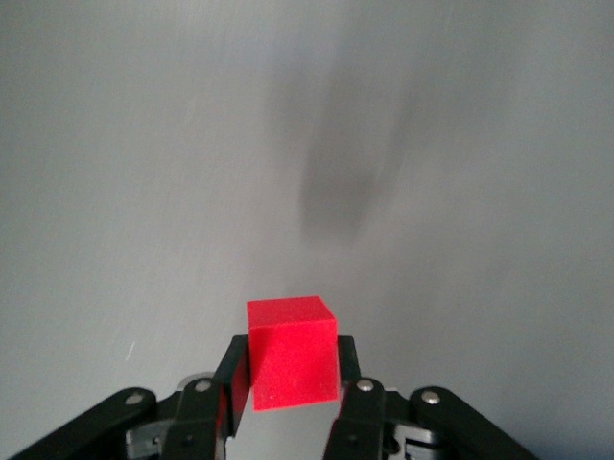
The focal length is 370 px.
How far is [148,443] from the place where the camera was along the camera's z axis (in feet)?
0.343

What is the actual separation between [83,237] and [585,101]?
0.327 meters

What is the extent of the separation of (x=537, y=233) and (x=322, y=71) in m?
0.180

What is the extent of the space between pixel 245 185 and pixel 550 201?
0.665 feet

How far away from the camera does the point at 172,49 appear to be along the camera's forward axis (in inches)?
8.15

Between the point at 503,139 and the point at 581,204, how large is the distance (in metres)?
0.076

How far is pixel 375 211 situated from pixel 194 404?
0.166m

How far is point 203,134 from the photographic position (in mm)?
220

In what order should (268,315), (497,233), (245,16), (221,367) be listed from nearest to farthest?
(221,367), (268,315), (245,16), (497,233)

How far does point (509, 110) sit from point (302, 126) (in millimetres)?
130

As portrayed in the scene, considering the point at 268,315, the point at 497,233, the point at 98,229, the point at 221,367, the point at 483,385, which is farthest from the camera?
the point at 483,385

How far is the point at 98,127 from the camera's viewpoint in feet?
0.705

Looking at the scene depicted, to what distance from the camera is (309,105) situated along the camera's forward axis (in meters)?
0.221

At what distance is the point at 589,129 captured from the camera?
23.7 cm

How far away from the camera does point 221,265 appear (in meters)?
0.242

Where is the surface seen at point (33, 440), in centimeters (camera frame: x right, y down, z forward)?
(-19.7, 14.9, 26.3)

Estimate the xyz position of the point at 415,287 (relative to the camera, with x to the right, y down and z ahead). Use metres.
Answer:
(0.074, 0.038, 0.257)

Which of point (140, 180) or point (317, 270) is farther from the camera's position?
point (317, 270)

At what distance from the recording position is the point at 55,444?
0.091m

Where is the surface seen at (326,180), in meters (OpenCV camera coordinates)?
(0.011, -0.032, 0.233)

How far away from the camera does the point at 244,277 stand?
245 mm

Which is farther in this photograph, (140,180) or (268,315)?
(140,180)

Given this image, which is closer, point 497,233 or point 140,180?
point 140,180
